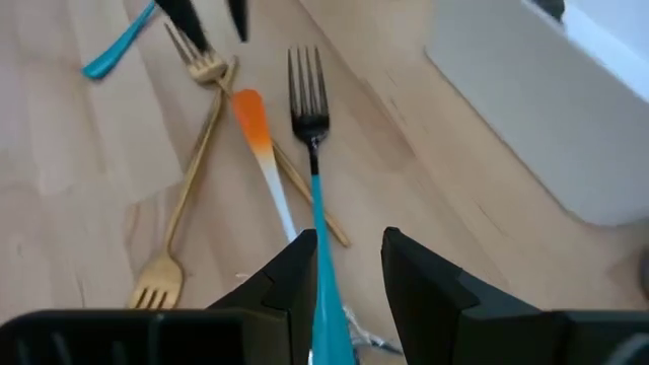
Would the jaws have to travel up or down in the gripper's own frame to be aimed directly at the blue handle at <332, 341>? down
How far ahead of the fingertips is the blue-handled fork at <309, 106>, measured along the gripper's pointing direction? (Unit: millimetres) 140
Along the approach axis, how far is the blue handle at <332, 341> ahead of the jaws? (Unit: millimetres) 30
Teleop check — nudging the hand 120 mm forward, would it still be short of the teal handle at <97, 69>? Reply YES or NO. YES.
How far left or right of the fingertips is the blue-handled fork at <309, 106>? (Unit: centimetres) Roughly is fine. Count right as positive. -2
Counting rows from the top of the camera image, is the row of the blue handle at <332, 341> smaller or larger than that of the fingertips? Larger.
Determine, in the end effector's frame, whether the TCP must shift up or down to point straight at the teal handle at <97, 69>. up
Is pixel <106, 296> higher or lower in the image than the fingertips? Lower.
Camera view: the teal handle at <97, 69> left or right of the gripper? left
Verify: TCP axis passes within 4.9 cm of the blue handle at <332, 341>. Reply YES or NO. NO.
